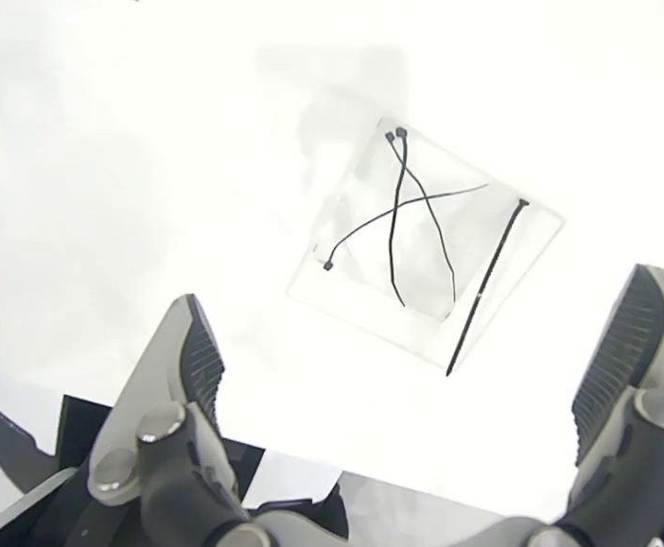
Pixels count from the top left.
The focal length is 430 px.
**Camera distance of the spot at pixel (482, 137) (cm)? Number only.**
19

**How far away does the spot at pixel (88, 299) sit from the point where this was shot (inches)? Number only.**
10

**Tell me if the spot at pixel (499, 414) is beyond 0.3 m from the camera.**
no

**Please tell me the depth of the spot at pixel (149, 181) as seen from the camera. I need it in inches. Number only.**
9

